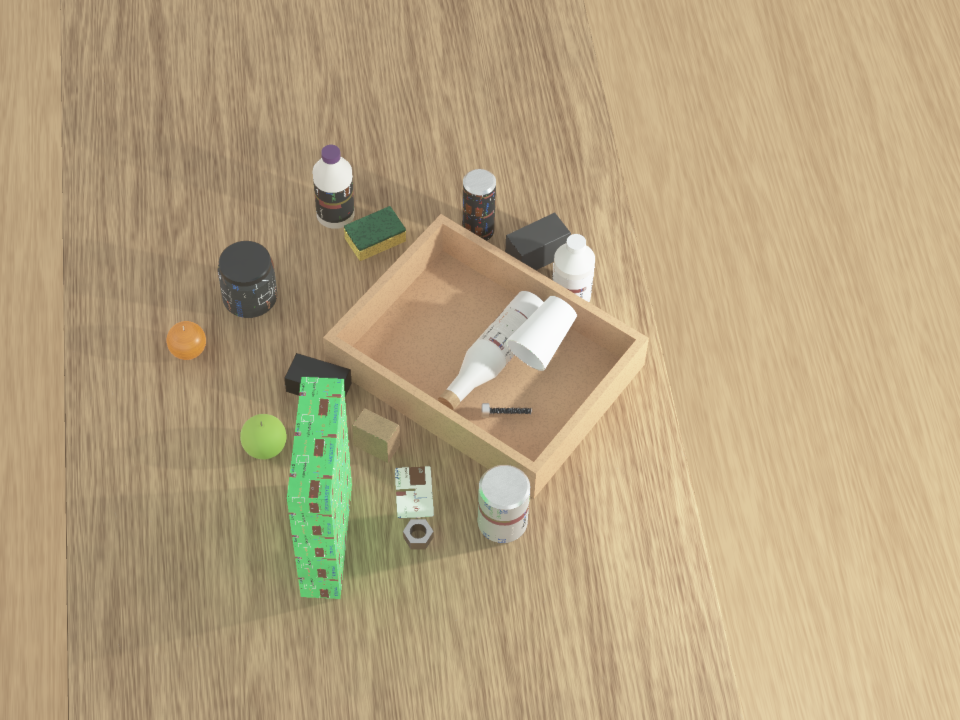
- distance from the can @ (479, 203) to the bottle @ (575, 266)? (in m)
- Best guess: 0.19 m.
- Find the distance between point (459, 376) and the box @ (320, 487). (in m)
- About 0.46 m apart.
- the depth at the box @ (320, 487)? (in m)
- About 2.42 m from the camera.
